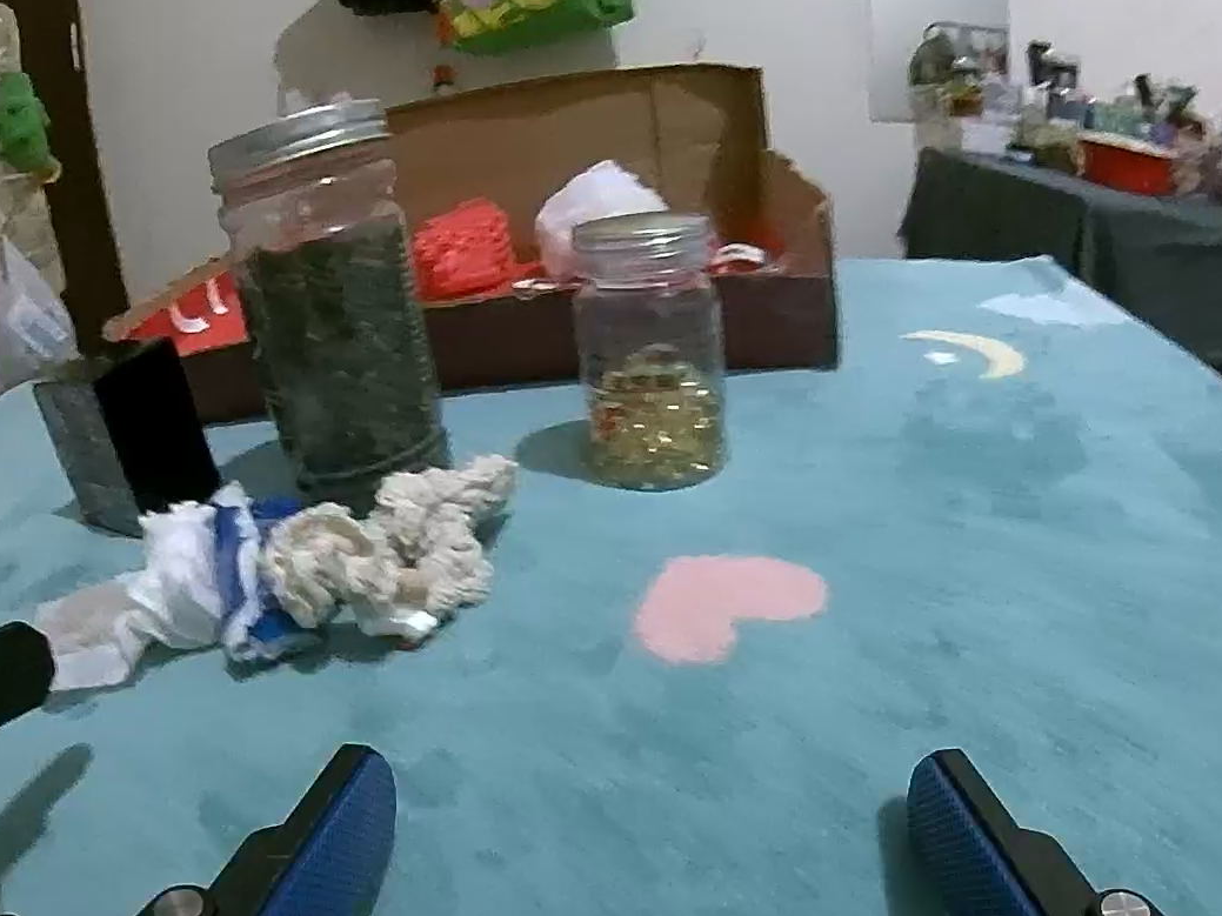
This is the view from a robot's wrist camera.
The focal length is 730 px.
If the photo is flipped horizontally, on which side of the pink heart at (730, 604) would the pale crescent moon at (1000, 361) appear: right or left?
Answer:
left
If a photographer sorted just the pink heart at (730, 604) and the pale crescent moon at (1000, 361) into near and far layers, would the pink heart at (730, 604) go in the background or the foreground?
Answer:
the foreground
